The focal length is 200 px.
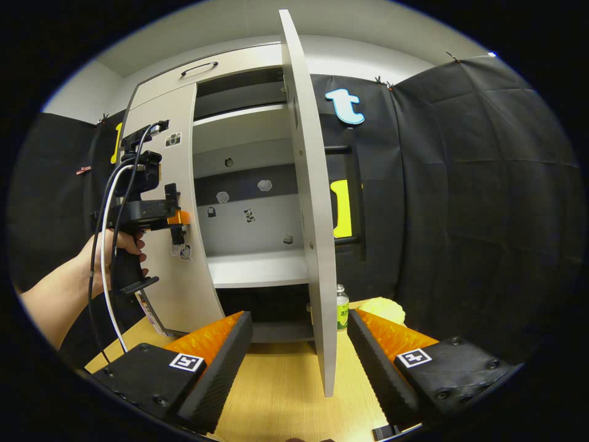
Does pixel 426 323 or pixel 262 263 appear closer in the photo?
pixel 262 263

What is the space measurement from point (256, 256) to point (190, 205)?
1.112ft

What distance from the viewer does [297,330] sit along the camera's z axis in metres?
0.49

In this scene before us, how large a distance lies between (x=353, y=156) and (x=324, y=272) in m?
0.12

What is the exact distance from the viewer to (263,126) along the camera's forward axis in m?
0.52

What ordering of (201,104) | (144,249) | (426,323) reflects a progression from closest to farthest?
(144,249) → (201,104) → (426,323)

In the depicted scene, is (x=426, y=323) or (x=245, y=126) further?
(x=426, y=323)

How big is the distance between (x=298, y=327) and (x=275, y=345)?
15.2 cm

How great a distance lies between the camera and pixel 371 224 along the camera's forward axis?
99.8 cm

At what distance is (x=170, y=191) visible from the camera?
349 millimetres

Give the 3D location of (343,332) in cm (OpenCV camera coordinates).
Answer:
(17.9, 46.2, 59.6)

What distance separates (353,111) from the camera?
0.94m

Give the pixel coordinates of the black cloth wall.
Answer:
(485, 184)

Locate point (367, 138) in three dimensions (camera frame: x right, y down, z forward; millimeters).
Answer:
(410, -529, 959)

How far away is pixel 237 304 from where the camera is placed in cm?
66.7

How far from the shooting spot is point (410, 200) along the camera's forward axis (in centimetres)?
97.0

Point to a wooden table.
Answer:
(283, 393)

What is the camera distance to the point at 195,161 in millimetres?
668

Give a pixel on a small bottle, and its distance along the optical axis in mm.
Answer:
[342, 307], 607 mm

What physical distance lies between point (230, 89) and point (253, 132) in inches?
7.88
